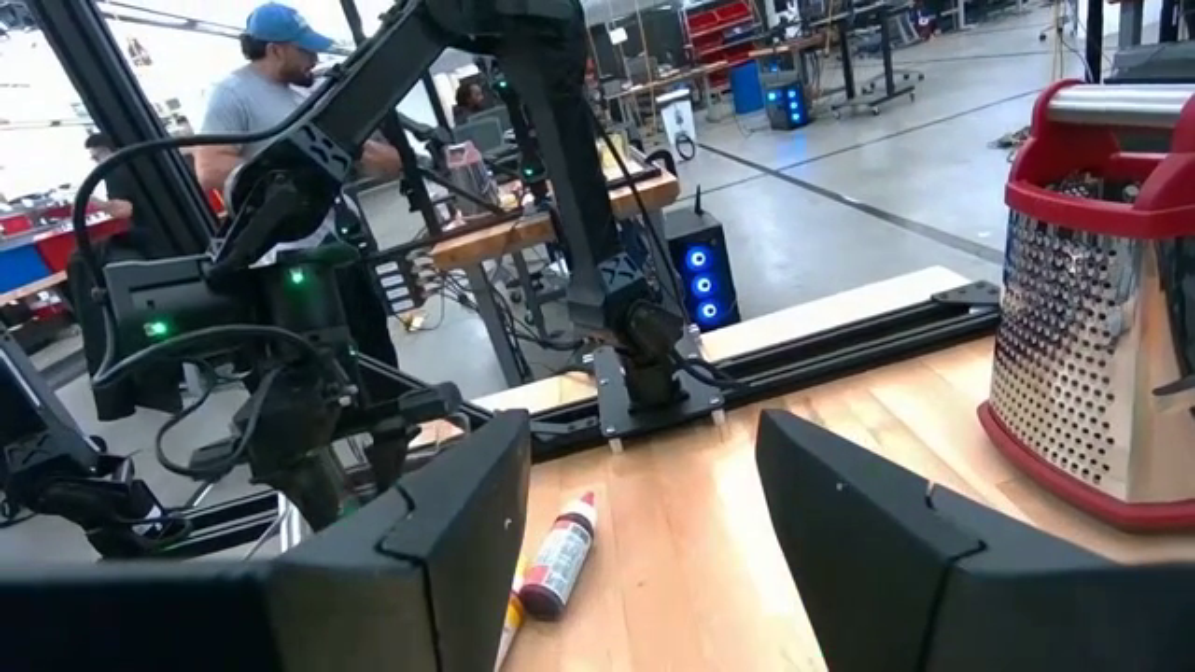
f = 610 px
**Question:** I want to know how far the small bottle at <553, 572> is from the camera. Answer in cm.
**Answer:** 44.2 cm.

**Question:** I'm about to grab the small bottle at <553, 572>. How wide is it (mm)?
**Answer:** 35 mm.

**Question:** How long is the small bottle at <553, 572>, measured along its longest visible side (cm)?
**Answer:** 11.1 cm.

